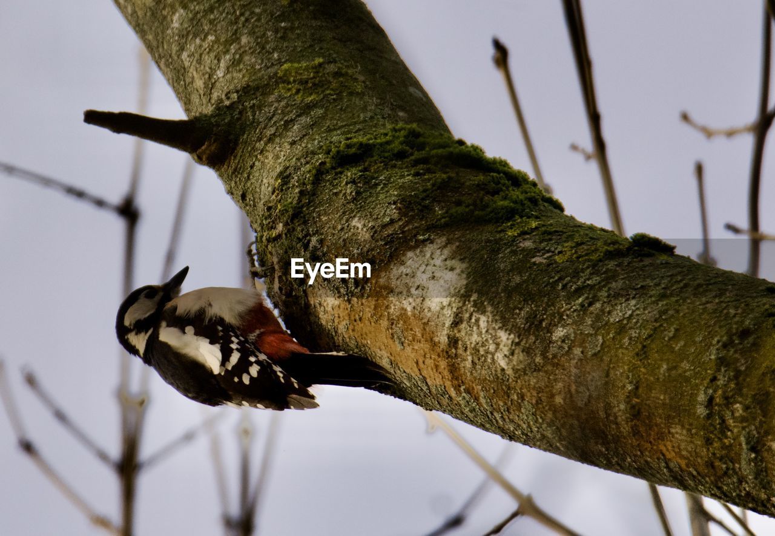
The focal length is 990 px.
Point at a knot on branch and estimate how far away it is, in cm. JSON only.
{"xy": [172, 133], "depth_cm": 70.0}
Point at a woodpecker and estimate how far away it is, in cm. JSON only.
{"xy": [229, 348], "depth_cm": 84.8}
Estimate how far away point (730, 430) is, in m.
0.432
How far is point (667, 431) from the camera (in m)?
0.449
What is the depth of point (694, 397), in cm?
44.2
